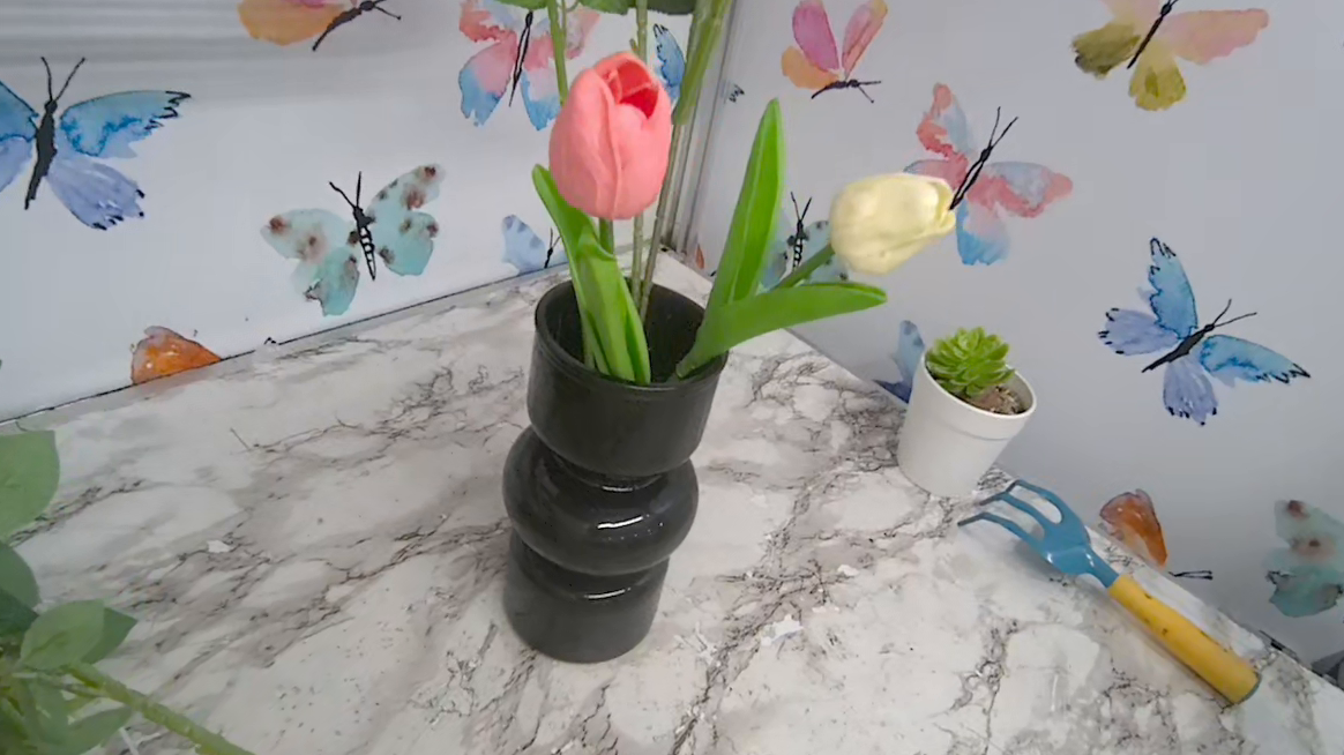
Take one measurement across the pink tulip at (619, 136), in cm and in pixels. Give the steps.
True size: about 3.2 cm
Endpoints: (552, 128), (669, 143)
Apparent size = sqrt((669 - 552)^2 + (143 - 128)^2) = 118 px
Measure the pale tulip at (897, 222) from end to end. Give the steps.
True size: about 4.2 cm
Endpoints: (830, 231), (954, 216)
Apparent size = sqrt((954 - 830)^2 + (231 - 216)^2) = 125 px
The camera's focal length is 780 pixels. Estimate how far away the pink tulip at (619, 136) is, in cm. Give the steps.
Distance from the camera = focal length * true size / apparent size = 780 * 3.2 / 118 = 21.2 cm
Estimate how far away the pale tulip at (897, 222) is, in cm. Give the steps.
Distance from the camera = focal length * true size / apparent size = 780 * 4.2 / 125 = 26.2 cm
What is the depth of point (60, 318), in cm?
48.6
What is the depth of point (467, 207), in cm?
68.5
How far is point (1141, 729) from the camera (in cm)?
49.1
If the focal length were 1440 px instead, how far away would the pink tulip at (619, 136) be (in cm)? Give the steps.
Distance from the camera = focal length * true size / apparent size = 1440 * 3.2 / 118 = 39.1 cm
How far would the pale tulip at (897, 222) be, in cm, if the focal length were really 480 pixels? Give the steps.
Distance from the camera = focal length * true size / apparent size = 480 * 4.2 / 125 = 16.1 cm
